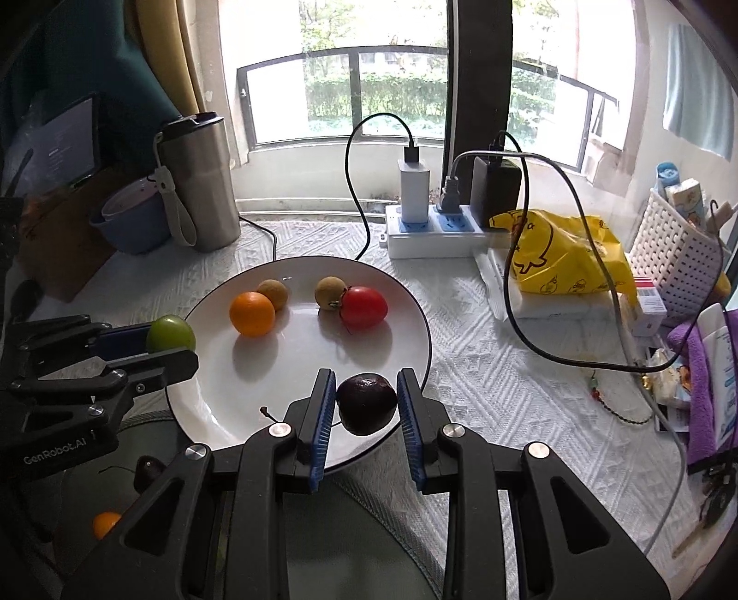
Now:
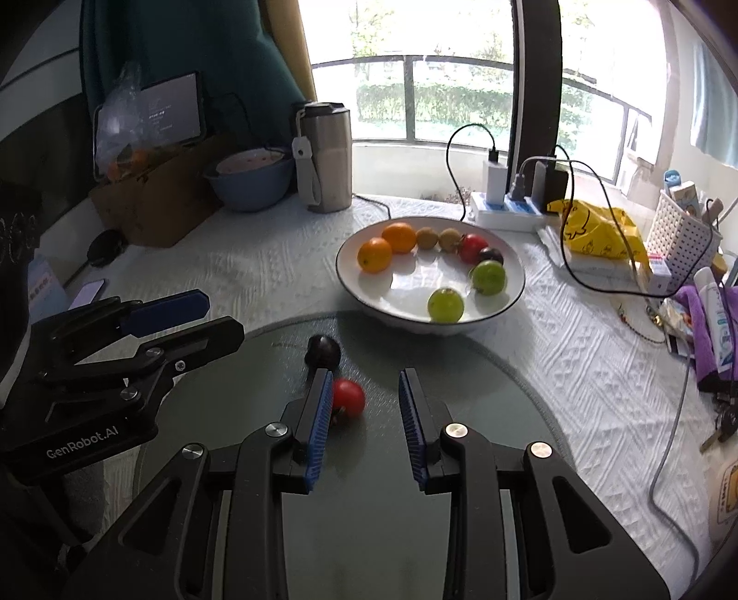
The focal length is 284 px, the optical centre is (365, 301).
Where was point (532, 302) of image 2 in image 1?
[451, 389]
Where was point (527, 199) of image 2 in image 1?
[464, 208]
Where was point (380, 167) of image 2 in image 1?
[326, 168]
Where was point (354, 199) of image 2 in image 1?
[245, 227]
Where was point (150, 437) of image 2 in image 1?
on the gripper
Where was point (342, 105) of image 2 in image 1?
[210, 117]
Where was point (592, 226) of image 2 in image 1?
[557, 255]
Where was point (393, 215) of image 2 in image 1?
[279, 251]
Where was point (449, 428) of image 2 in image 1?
on the gripper
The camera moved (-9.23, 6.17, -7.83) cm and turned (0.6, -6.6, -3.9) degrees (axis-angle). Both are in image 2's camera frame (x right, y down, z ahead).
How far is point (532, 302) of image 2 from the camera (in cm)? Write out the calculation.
Match in image 1: (451, 389)
Lens distortion: too large to triangulate
Depth ≈ 24.1 cm
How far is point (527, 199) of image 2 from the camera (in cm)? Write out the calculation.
Match in image 1: (464, 208)
Lens distortion: too large to triangulate
Depth ≈ 35.6 cm
